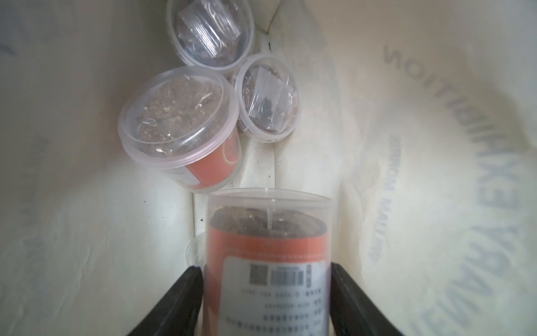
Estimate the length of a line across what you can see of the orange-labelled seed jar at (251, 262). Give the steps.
Actual size ≈ 5.2 cm
Edges: (206, 261), (330, 264)
Size in pixels = √((330 - 206)² + (264 - 261)²) = 124 px
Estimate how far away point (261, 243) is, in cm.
6.8
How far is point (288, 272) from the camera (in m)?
0.067
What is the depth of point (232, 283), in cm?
6.7
